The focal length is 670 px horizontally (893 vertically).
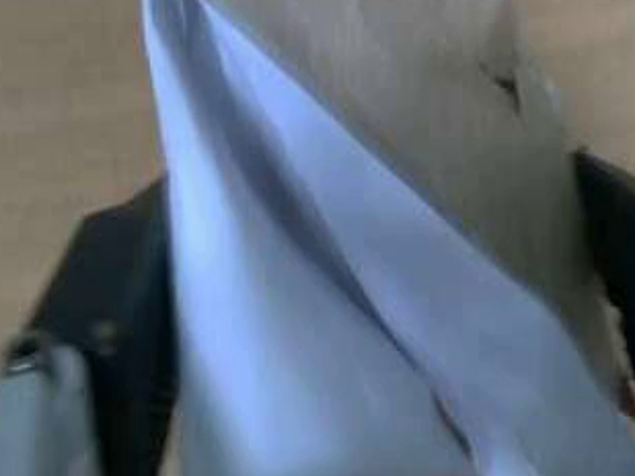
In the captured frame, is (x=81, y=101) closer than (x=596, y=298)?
No

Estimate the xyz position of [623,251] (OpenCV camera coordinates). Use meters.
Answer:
(0.054, 0.002, 0.118)

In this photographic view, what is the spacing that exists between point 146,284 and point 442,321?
2.01 inches

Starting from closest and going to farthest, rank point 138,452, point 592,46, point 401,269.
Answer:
point 138,452, point 401,269, point 592,46

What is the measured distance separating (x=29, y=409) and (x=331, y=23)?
71 millimetres

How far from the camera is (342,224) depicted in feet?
0.39

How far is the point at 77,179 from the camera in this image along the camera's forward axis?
0.17 m

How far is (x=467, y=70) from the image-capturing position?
126mm

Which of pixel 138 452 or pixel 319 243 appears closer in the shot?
pixel 138 452

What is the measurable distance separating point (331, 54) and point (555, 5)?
0.07 m

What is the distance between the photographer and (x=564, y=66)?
15.9 cm

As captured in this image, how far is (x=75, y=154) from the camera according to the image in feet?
0.56

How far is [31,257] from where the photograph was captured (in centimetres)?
16.4

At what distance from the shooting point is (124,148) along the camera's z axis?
16.8 cm

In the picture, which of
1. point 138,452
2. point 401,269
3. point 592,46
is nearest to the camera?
point 138,452

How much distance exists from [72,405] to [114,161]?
89mm

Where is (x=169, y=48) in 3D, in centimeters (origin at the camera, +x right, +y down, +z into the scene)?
(-2.7, -2.5, 11.9)

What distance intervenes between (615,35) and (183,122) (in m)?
0.11

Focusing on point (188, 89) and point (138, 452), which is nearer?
point (138, 452)

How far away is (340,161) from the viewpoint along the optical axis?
0.380ft

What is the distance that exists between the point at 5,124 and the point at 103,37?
0.03 metres

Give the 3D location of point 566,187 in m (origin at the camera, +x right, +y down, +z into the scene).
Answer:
(0.049, -0.007, 0.130)

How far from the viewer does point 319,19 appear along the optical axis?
12.1cm
